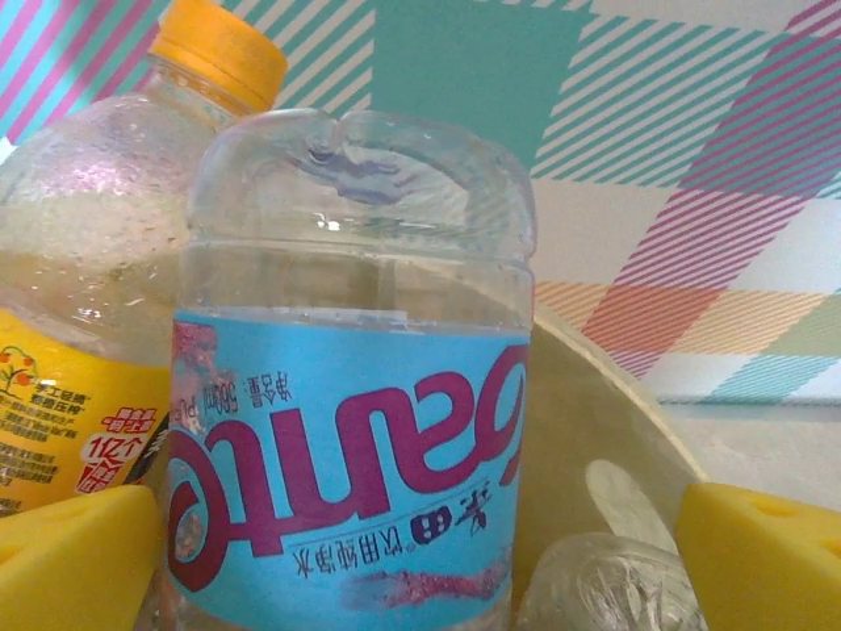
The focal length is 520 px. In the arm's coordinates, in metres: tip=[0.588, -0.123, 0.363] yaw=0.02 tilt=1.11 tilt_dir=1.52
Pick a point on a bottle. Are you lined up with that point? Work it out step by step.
Bottle: pixel (100, 397)
Where the gripper would land if lowered vertically: (417, 512)
Gap right in the image ≈ -0.067 m
Gap up in the image ≈ 0.026 m
Image right, in the arm's axes = (cos(yaw), sin(yaw)) = (cos(0.02), sin(0.02)) = (1.000, 0.020)
Image up, in the arm's axes = (-sin(yaw), cos(yaw)) = (-0.020, 1.000)
Move = gap right × image right + gap up × image up = -0.067 × (1.000, 0.020) + 0.026 × (-0.020, 1.000) = (-0.068, 0.025) m
New position = tip + move = (0.588, -0.123) + (-0.068, 0.025) = (0.520, -0.098) m
Length of the move = √((-0.068)² + 0.025²) = 0.072 m
Lined up (within 0.02 m)? 0.072 ≥ 0.02, so no
